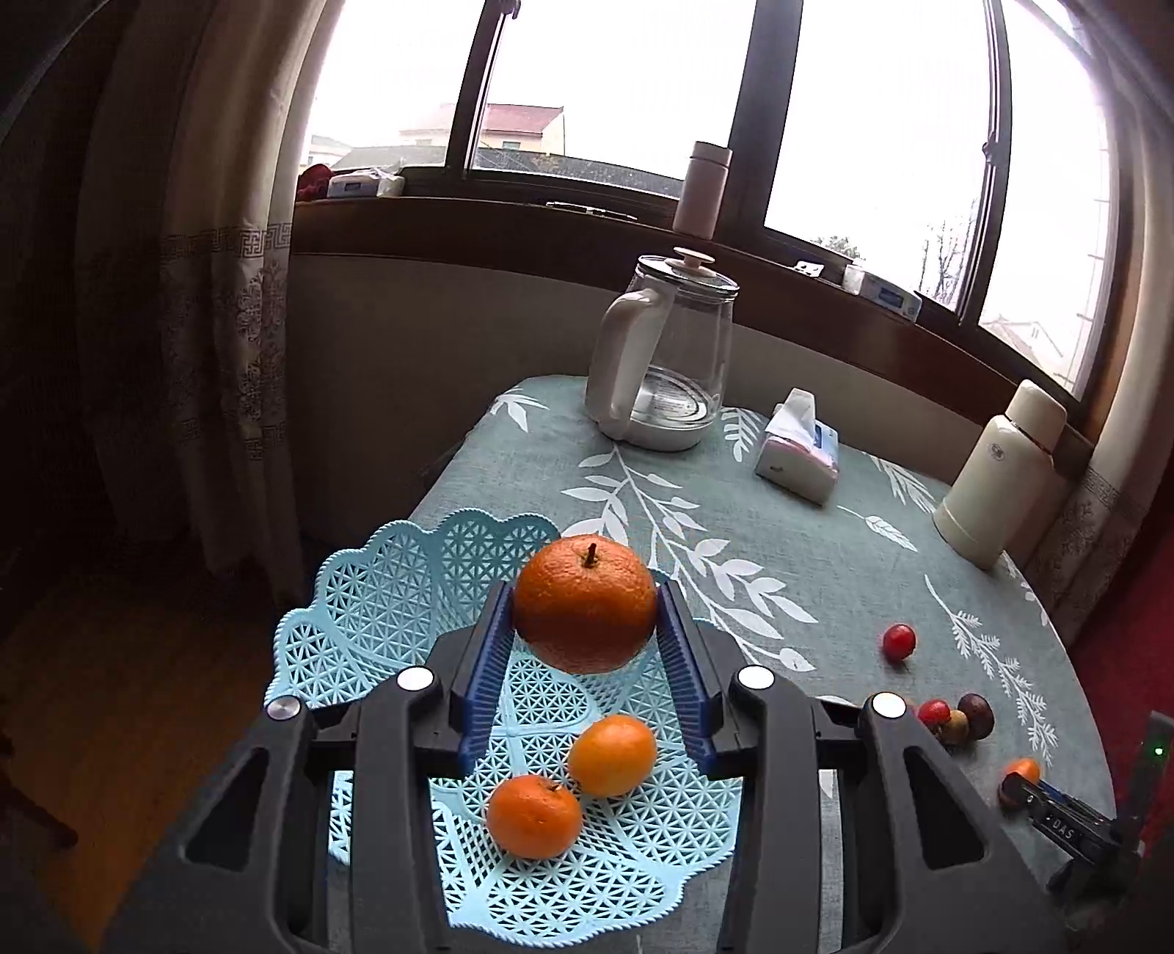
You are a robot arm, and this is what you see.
Between the large orange and the light blue lattice basket, the more distant from the lens is the light blue lattice basket.
To grasp the large orange, the gripper must open about 37 mm.
